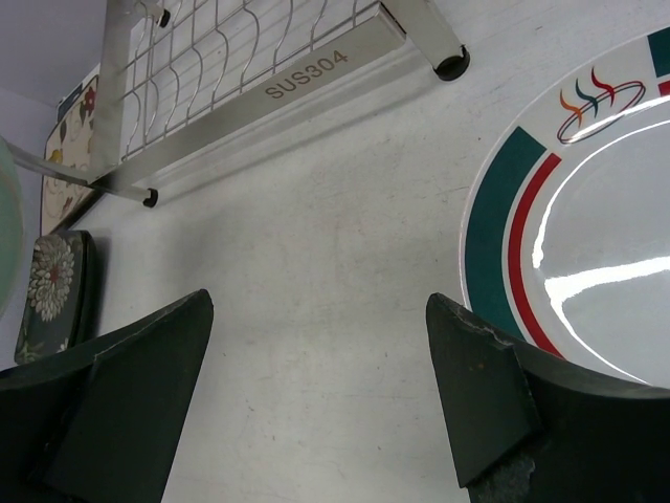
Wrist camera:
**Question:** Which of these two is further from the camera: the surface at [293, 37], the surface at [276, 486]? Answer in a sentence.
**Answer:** The surface at [293, 37] is farther.

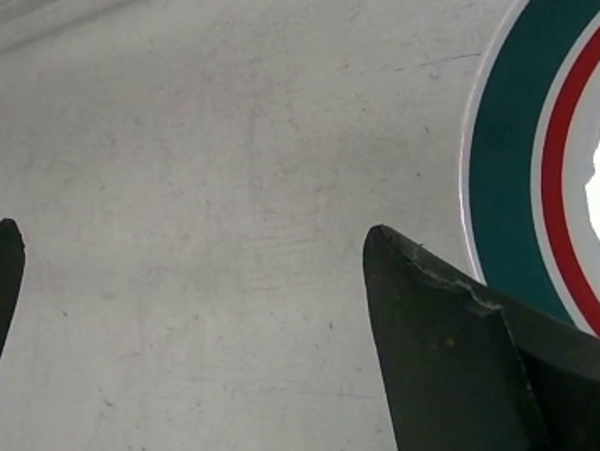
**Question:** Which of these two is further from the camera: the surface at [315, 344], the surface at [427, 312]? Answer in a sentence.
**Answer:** The surface at [315, 344] is farther.

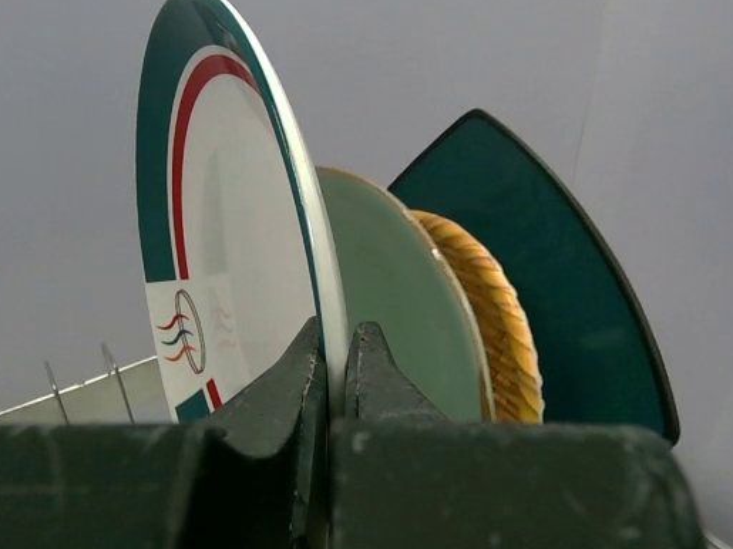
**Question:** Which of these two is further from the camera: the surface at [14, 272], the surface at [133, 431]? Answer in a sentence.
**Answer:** The surface at [14, 272] is farther.

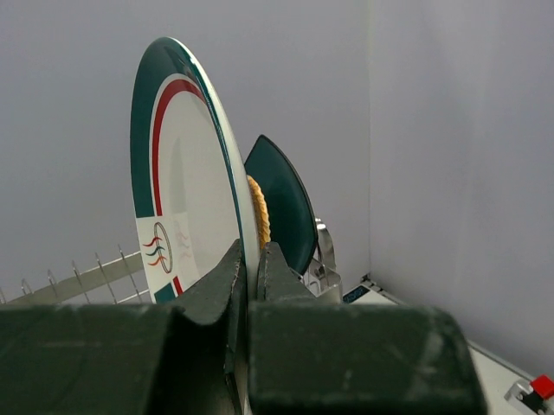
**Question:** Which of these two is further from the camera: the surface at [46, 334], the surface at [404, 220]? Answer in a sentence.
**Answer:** The surface at [404, 220] is farther.

